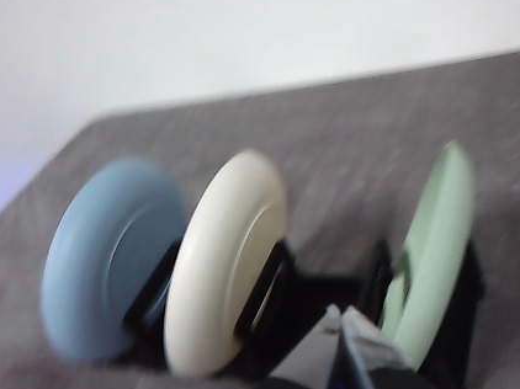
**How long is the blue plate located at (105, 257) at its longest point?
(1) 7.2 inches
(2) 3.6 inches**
1

